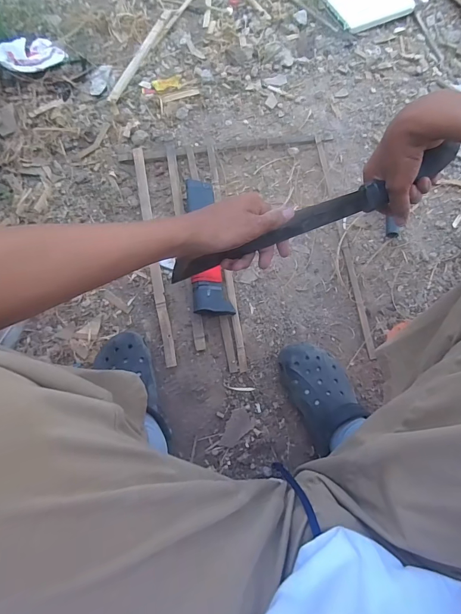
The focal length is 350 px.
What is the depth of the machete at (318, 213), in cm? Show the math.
Endpoints: (171, 281), (455, 157)
Actual span ≈ 38.8 cm
Apparent span = √((455 - 171)² + (281 - 157)²) = 310 px
Distance = focal length × actual span / apparent span = 350 × 38.8 / 310 = 43.8 cm
